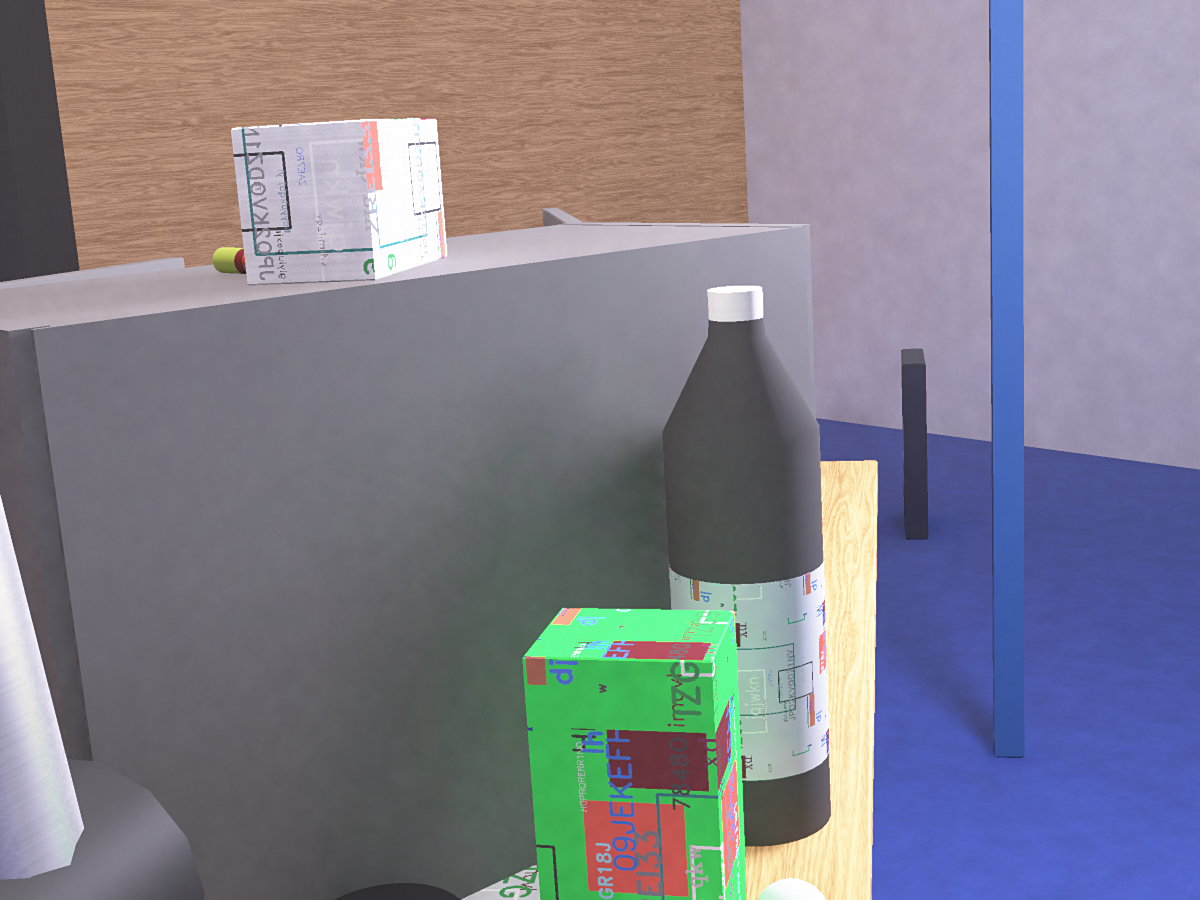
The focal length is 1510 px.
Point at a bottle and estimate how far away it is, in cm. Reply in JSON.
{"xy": [756, 557], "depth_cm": 81.9}
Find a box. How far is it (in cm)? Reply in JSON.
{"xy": [339, 199], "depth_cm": 74.6}
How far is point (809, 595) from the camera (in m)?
0.838
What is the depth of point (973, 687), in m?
2.727
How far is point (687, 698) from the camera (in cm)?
65.7
